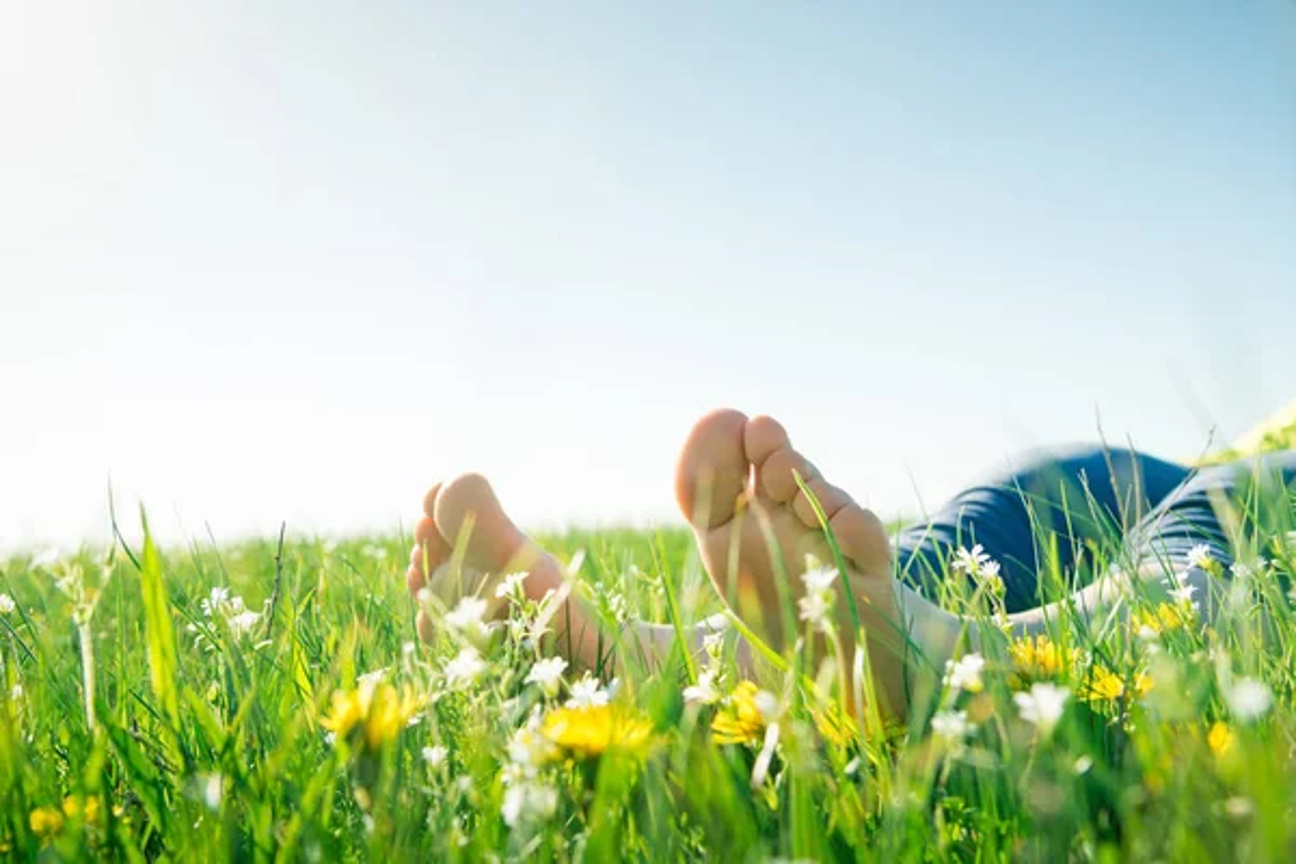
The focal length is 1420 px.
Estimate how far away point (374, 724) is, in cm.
51.4
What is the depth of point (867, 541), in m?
0.738
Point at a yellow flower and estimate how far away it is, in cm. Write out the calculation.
Position in the image: (595, 731)
Endpoints: (541, 729), (651, 731)
Size in the image = sqrt((651 - 541)**2 + (731 - 729)**2) = 110 px
Real size ~ 4.0 cm
Depth = focal length * real size / size in the image = 1420 * 4.0 / 110 = 51.6 cm
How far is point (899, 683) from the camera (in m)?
0.690
